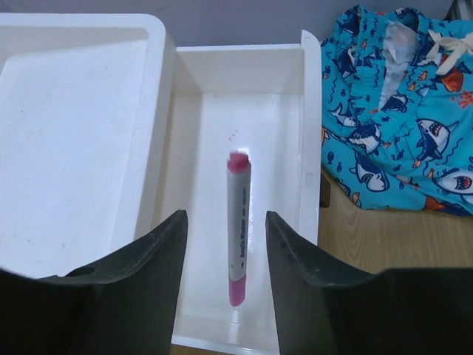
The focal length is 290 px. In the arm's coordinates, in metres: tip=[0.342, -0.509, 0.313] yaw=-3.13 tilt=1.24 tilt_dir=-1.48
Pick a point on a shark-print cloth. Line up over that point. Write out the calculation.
Shark-print cloth: pixel (397, 129)
Spot straight below the gripper: (261, 248)
Error right in the image ≈ 0.180 m
Error up in the image ≈ 0.177 m
Image right, in the arm's axes = (cos(yaw), sin(yaw)) = (cos(-3.13), sin(-3.13)) = (-1.000, -0.012)
Image up, in the arm's axes = (-sin(yaw), cos(yaw)) = (0.012, -1.000)
Move = error right · image right + error up · image up = 0.180 · (-1.000, -0.012) + 0.177 · (0.012, -1.000) = (-0.178, -0.179) m
New position = tip + move = (0.342, -0.509) + (-0.178, -0.179) = (0.164, -0.688) m
Distance to move = √((-0.178)² + (-0.179)²) = 0.252 m
Lined up to begin with (within 0.02 m)? 0.252 ≥ 0.02, so no
